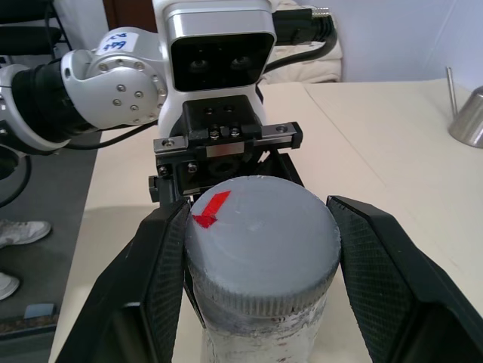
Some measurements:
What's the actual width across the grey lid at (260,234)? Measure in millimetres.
46 millimetres.

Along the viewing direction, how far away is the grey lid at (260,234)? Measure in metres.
0.090 metres.

